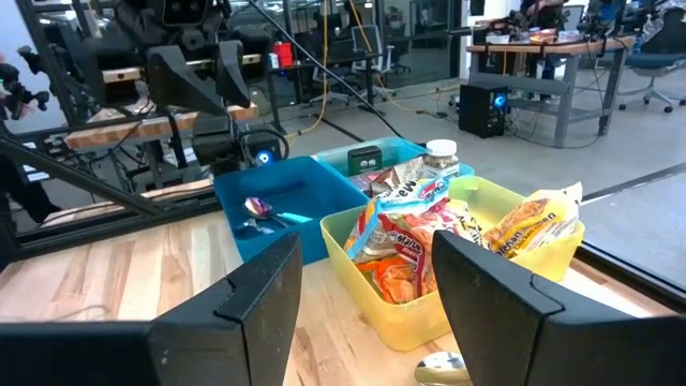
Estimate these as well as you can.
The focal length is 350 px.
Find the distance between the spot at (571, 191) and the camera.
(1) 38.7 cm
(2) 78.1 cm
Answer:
(1)
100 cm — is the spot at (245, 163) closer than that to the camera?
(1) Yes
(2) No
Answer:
(1)
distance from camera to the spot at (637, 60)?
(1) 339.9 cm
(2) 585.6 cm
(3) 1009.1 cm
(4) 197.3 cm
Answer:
(1)
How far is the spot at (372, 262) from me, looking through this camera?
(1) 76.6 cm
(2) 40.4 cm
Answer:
(2)
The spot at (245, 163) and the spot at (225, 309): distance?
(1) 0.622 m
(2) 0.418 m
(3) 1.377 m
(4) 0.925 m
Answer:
(1)
